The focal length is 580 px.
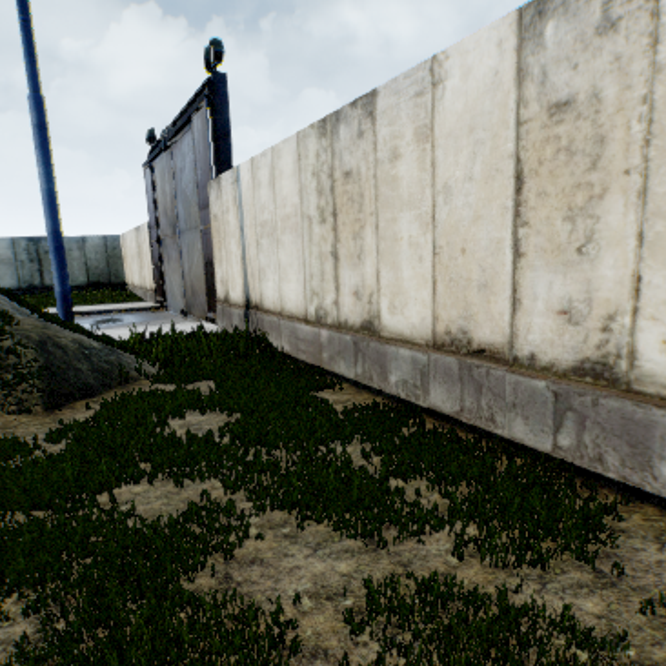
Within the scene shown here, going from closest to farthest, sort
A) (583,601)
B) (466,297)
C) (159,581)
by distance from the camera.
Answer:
(583,601)
(159,581)
(466,297)

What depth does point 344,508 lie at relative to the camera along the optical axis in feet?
14.1

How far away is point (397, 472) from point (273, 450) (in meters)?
1.47

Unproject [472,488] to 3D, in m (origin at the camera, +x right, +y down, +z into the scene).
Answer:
(1.14, 1.28, 4.67)

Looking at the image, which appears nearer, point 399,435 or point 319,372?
point 399,435

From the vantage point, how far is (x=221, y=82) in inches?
581

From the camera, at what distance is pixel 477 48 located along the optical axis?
18.1ft

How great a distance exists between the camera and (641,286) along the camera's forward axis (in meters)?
4.12

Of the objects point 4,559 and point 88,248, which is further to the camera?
point 88,248

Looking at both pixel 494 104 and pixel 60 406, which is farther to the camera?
pixel 60 406

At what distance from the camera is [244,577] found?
3.44 m

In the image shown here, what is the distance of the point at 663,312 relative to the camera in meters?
3.98

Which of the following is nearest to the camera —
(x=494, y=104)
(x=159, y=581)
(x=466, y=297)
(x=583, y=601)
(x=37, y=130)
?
(x=583, y=601)

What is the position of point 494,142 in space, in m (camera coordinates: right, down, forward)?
(1.44, -1.67, 5.38)

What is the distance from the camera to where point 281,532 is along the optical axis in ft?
13.2

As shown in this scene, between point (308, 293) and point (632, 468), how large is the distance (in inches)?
244

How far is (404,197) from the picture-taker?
677 centimetres

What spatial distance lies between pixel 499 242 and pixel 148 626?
4.23 meters

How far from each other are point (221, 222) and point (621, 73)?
36.1 ft

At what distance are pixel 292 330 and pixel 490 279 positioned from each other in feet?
17.4

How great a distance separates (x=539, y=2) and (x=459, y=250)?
6.90 feet

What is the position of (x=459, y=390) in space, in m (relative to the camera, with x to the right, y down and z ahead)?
(1.32, 0.61, 6.03)

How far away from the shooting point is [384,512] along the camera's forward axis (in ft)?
13.4
